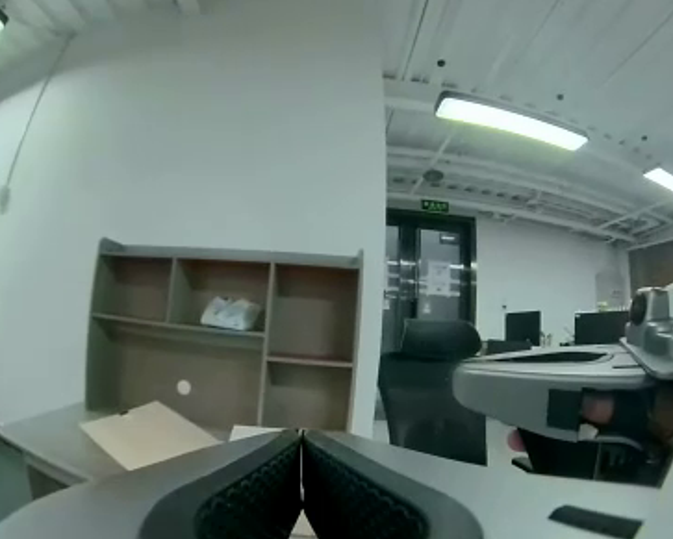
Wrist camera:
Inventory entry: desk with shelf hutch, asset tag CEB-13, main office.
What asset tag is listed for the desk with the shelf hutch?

The listed asset tag is CEB-13.

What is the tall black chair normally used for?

It's normally used for sitting at a desk.

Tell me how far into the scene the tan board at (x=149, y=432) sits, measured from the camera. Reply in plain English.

Maybe 0.533 m.

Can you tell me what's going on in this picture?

It shows an office with a desk and hutch against a white wall, a dark chair and monitors farther back, and a gripper's dark fingers at the bottom edge.

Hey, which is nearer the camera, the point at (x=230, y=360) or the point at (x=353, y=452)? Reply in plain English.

The point at (x=353, y=452) sits closer.

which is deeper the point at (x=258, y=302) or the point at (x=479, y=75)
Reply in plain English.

The point at (x=479, y=75) is deeper.

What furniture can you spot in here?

A desk, a shelf hutch and an office chair.

